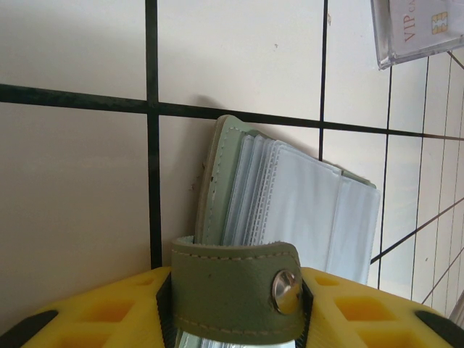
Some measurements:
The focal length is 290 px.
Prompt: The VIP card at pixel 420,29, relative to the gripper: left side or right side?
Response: right

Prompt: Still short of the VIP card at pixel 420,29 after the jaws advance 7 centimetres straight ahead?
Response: yes

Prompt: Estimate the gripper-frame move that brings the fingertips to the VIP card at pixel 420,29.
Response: right: 12.4 centimetres, up: 7.6 centimetres and forward: 14.5 centimetres

